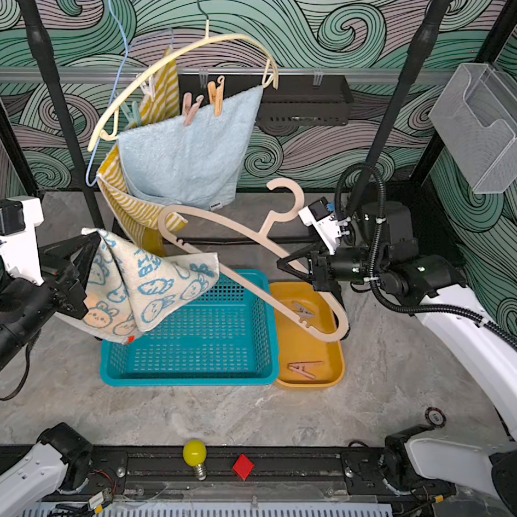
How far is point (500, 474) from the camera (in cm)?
44.4
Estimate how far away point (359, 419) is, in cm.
81.5
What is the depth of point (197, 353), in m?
0.907
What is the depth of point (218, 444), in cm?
78.6
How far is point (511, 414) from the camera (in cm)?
43.2
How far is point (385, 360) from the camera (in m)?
0.893
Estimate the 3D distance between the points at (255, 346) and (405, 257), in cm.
41.0
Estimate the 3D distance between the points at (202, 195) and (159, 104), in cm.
20.8
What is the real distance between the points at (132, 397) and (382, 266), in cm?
57.8
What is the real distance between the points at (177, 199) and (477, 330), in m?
0.541
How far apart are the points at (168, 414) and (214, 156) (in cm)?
53.6
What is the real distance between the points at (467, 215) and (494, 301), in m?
0.223
